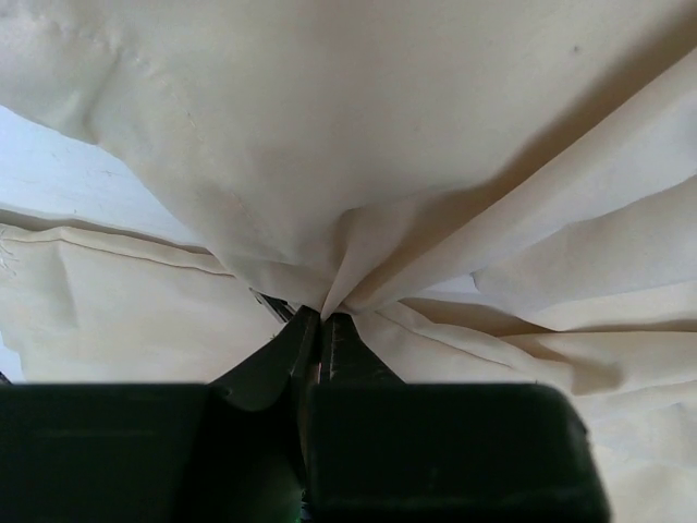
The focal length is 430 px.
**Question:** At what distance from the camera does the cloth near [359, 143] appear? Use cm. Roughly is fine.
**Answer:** Approximately 11 cm

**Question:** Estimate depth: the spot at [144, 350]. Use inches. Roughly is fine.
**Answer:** Approximately 8 in

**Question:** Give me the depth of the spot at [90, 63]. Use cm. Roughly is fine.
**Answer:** Approximately 11 cm

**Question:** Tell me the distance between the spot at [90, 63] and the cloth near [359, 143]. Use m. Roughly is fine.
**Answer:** Approximately 0.07 m

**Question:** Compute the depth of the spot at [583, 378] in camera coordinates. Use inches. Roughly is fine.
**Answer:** Approximately 6 in

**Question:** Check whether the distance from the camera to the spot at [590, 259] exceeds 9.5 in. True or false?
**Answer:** False

